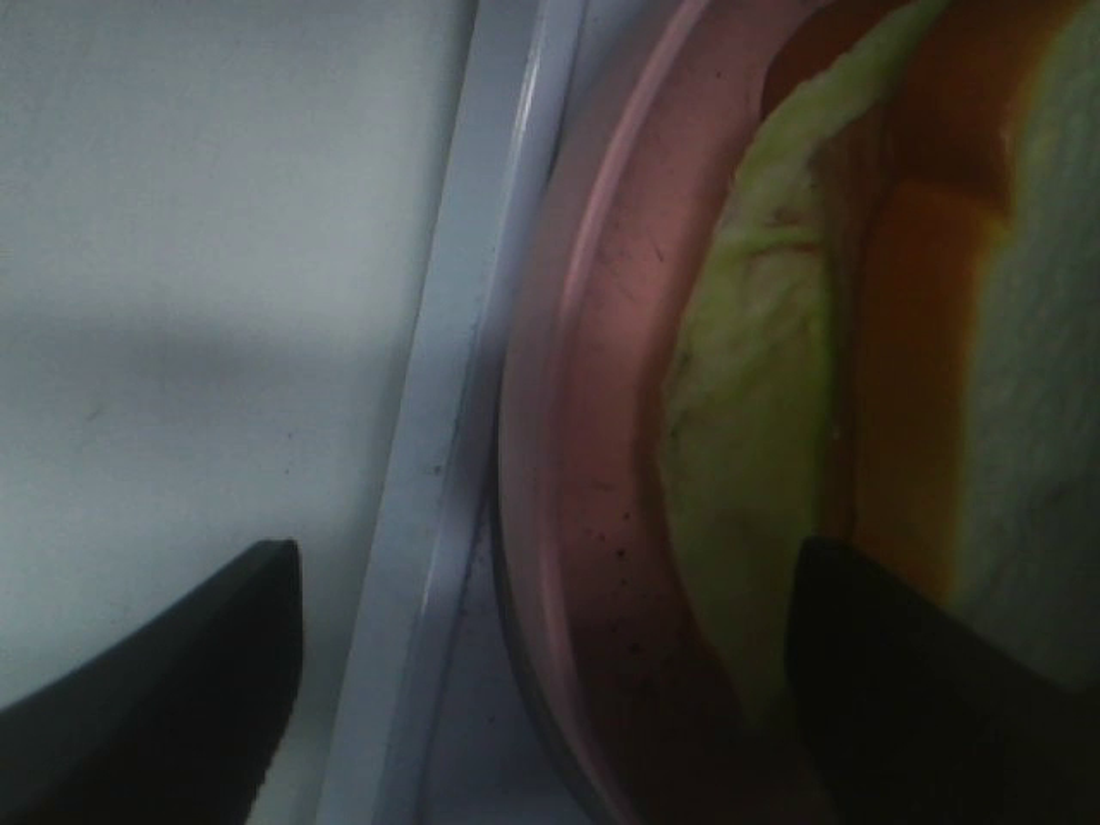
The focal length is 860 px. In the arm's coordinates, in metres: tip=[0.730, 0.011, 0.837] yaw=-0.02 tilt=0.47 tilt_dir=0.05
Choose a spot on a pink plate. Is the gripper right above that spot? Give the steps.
Pink plate: pixel (640, 695)
Where the gripper would land: (536, 587)
Error right in the image ~ 0.028 m
Error up in the image ~ -0.036 m
Image right, in the arm's axes = (cos(yaw), sin(yaw)) = (cos(-0.02), sin(-0.02)) = (1.000, -0.020)
Image up, in the arm's axes = (-sin(yaw), cos(yaw)) = (0.020, 1.000)
Move = error right * image right + error up * image up = 0.028 * (1.000, -0.020) + (-0.036) * (0.020, 1.000) = (0.027, -0.037) m
New position = tip + move = (0.730, 0.011) + (0.027, -0.037) = (0.757, -0.026) m
Distance to move = sqrt(0.027**2 + (-0.037)**2) = 0.046 m
Lined up (within 0.02 m)? 0.046 >= 0.02, so no
